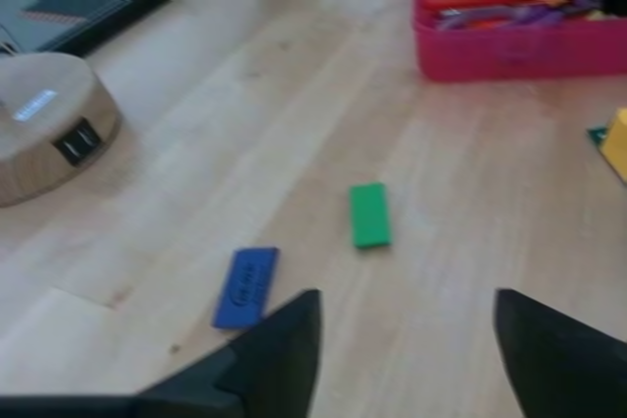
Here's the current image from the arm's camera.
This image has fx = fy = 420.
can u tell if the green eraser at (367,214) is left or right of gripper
left
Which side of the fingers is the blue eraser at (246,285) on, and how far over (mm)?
left 72
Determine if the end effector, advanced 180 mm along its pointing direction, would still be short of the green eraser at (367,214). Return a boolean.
false
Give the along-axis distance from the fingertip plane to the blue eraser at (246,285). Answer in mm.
87
